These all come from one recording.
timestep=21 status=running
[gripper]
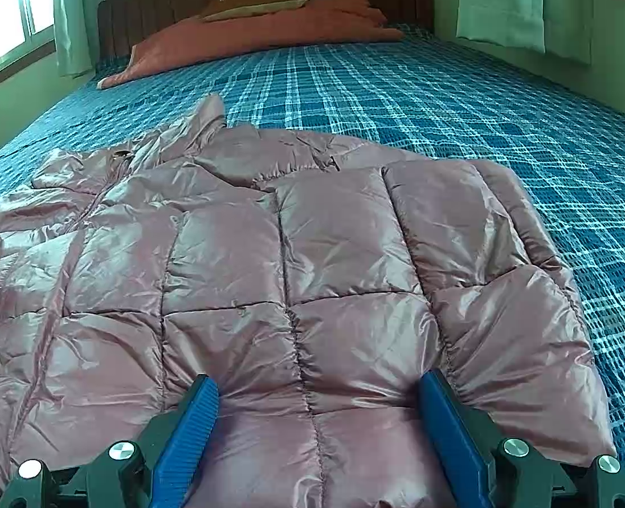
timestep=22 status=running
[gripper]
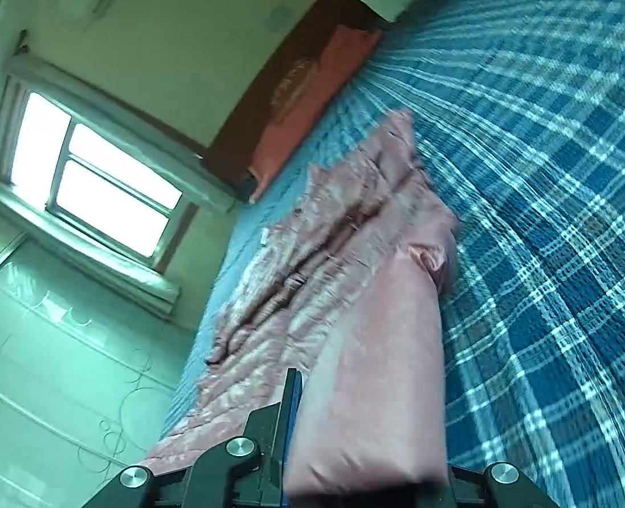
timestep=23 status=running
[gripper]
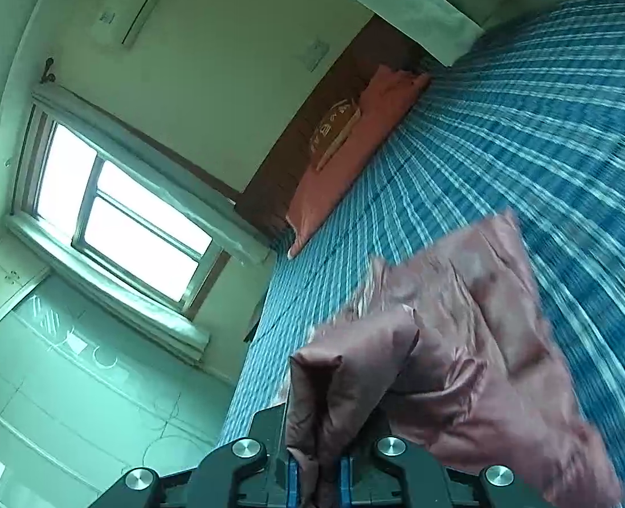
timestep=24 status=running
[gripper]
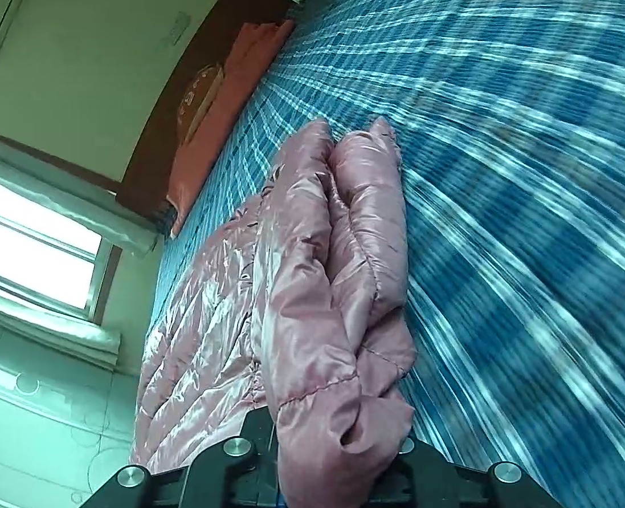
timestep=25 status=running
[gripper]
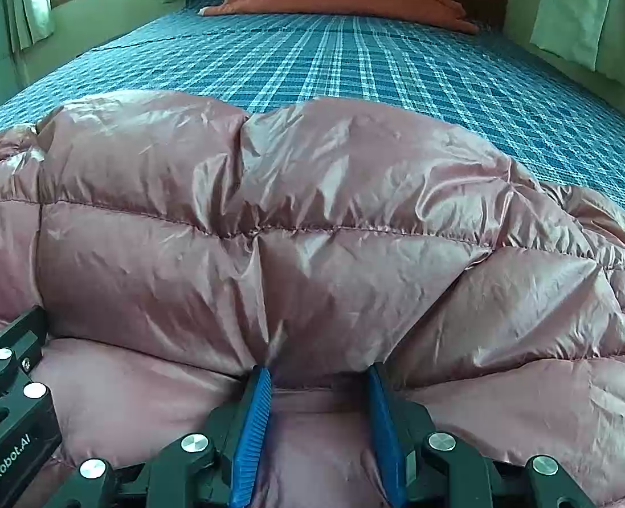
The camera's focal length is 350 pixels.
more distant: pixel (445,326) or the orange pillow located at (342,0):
The orange pillow located at (342,0)
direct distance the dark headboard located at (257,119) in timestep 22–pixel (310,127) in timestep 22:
572 mm
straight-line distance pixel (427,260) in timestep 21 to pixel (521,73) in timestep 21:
802 mm
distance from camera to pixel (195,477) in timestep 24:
60 mm
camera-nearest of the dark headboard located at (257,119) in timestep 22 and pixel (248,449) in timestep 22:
Pixel (248,449) in timestep 22
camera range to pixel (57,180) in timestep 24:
1521 mm
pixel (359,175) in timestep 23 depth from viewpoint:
1401 mm
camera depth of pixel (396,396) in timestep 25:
88 mm
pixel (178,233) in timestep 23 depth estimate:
2383 mm
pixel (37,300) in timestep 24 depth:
2024 mm
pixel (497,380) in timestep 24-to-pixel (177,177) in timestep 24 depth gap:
1388 mm
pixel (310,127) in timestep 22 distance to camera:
1498 mm
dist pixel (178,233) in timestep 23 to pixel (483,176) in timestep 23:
2266 mm
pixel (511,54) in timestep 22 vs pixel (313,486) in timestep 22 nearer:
Pixel (313,486) in timestep 22
